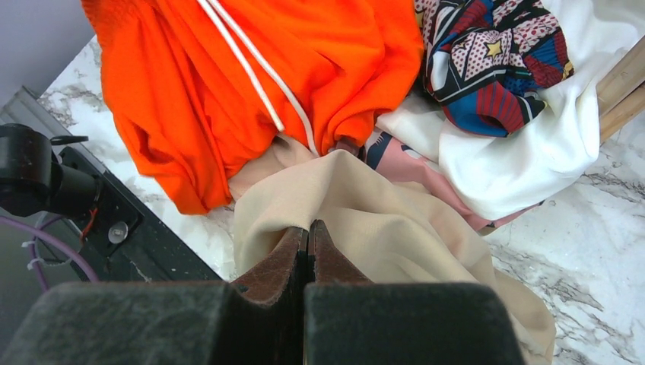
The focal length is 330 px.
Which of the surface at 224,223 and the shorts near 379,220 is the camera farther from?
surface at 224,223
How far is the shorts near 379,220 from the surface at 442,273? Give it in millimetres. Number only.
49
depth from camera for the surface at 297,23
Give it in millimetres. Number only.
293
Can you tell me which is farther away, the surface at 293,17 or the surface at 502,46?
surface at 293,17
